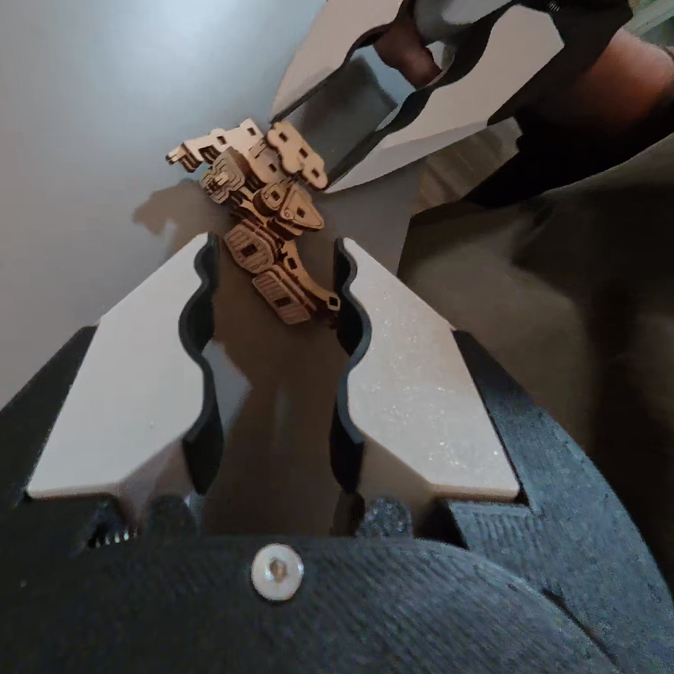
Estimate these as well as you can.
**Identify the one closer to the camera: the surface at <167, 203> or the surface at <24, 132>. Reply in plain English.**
Between the surface at <24, 132> and the surface at <167, 203>, the nearer to the camera turns out to be the surface at <24, 132>.

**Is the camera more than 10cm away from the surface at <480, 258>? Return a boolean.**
True

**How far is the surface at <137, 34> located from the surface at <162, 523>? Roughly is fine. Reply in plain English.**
The estimated distance from the surface at <162, 523> to the surface at <137, 34> is 17cm.

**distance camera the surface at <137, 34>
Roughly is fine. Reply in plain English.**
Along the camera's viewing axis, the surface at <137, 34> is 14cm out.

